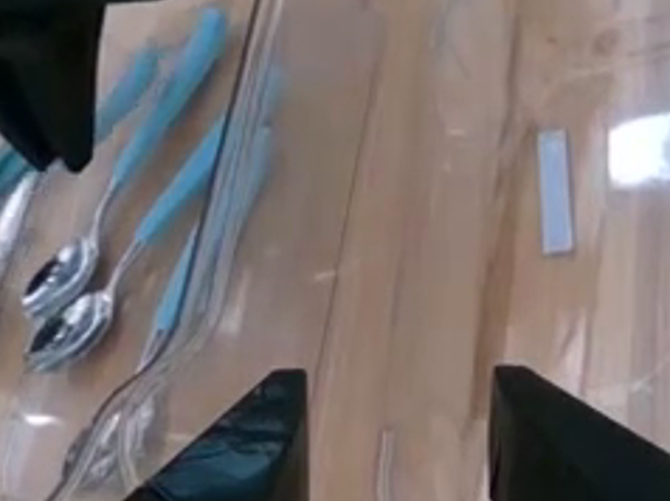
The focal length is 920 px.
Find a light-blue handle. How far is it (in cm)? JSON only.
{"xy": [201, 52], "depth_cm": 40.9}
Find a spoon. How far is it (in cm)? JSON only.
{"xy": [71, 333], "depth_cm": 37.9}
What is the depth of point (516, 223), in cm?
30.4
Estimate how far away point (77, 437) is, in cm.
36.6
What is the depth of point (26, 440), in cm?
38.2
